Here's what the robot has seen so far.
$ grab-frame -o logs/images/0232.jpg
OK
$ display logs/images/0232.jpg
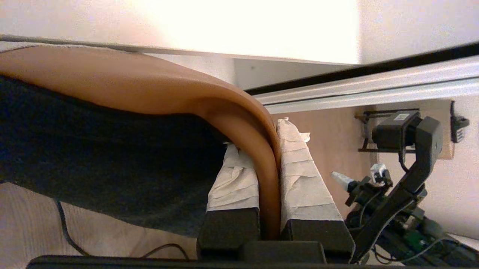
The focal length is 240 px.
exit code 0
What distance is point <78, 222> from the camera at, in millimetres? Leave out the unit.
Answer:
625
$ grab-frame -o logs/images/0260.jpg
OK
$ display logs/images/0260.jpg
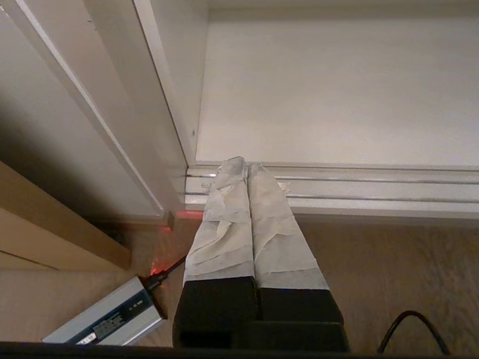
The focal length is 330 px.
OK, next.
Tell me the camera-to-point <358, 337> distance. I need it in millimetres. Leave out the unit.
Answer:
643
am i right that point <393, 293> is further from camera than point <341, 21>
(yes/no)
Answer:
no
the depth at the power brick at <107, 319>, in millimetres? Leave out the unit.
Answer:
596
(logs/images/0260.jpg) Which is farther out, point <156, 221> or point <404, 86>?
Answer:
point <404, 86>
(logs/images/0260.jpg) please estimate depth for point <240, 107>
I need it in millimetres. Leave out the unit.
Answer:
785
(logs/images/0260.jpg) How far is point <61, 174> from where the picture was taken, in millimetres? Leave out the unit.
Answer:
492
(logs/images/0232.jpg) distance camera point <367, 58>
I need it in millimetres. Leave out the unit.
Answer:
589
